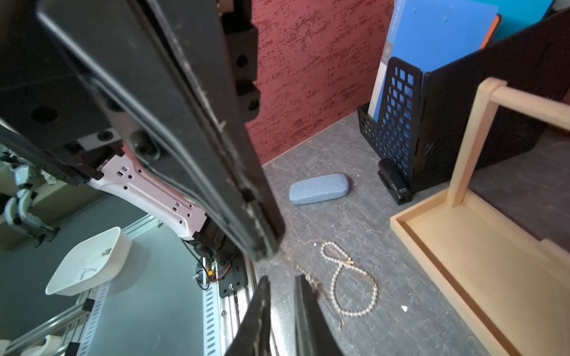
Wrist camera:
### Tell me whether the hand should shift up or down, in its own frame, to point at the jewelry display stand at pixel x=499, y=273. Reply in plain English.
In the gripper's frame, pointing straight at the jewelry display stand at pixel x=499, y=273 requires the gripper to move down.

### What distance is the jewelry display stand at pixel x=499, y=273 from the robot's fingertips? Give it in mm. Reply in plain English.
Right now, the jewelry display stand at pixel x=499, y=273 is 428 millimeters from the gripper tips.

